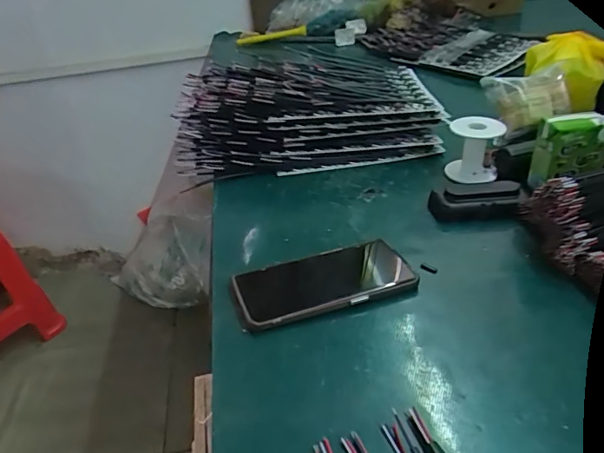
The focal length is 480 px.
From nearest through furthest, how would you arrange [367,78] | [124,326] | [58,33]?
[367,78] < [58,33] < [124,326]

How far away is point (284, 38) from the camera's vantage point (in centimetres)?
115.6

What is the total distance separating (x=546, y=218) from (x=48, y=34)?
1303 millimetres

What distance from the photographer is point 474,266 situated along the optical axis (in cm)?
47.2

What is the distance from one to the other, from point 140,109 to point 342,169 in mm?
981

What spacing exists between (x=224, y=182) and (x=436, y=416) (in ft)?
1.339

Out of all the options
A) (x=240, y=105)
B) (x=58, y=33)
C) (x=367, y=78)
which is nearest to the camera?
(x=240, y=105)

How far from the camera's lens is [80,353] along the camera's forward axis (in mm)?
1364

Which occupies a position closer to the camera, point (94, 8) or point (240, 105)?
point (240, 105)

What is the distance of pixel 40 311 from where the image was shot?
4.567 ft

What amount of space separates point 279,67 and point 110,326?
1020mm

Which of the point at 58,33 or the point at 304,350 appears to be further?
the point at 58,33

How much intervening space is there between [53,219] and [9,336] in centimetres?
39.0

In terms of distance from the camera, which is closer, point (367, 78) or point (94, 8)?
point (367, 78)

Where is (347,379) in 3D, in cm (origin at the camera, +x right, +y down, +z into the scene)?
(3.4, 11.5, 36.5)

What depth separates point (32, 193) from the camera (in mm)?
1505

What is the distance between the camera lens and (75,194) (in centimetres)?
154.1

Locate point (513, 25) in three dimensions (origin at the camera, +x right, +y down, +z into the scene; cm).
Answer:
(47.1, -44.8, 108.0)

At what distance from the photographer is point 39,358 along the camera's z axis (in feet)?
4.449

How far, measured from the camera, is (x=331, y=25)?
111.2 centimetres

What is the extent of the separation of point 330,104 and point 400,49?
17.42 inches

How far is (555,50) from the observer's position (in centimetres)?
70.7

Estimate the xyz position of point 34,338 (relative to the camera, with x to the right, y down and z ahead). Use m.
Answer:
(-0.763, 0.320, 1.378)
